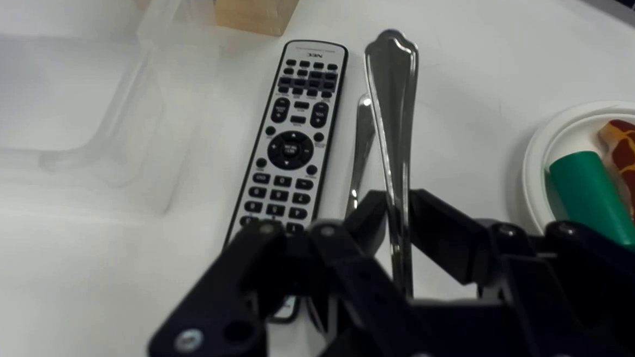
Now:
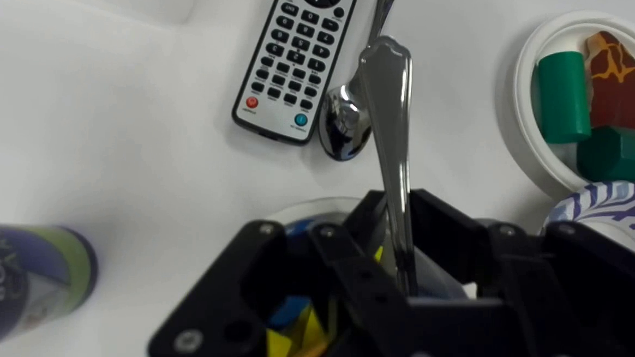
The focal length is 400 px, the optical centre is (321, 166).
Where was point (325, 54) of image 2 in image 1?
[302, 215]
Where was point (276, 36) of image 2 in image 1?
[249, 208]
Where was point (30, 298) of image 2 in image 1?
out of view
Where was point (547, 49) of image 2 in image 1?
[555, 153]
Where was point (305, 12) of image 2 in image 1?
[277, 177]
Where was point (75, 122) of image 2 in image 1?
[52, 342]
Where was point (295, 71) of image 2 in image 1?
hidden
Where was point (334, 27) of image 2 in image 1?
[309, 185]
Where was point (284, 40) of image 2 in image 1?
[258, 210]
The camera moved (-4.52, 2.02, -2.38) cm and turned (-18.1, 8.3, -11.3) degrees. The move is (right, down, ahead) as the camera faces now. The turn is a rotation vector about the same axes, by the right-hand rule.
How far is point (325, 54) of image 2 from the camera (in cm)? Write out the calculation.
In image 1: (302, 215)
Lens distortion: small
Corrected for the turn = (302, 215) rotated by (18.1, -8.3, 11.3) degrees = (246, 77)
Parallax in x = 246 − 325 = -79 px
Pixels from centre = 246 − 321 = -75 px
Depth = (focal length × move right − pixels from centre × move ahead) ÷ parallax = (400 × (-4.52) − (-75) × (-2.38)) ÷ (-79) = (-1808 − 178.5) ÷ (-79) = -1986.5 ÷ (-79) = 25.1 cm
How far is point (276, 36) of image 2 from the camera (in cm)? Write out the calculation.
In image 1: (249, 208)
Lens distortion: small
Corrected for the turn = (249, 208) rotated by (18.1, -8.3, 11.3) degrees = (190, 58)
Parallax in x = 190 − 276 = -86 px
Pixels from centre = 190 − 321 = -131 px
Depth = (focal length × move right − pixels from centre × move ahead) ÷ parallax = (400 × (-4.52) − (-131) × (-2.38)) ÷ (-86) = (-1808 − 311.78) ÷ (-86) = -2119.78 ÷ (-86) = 24.6 cm
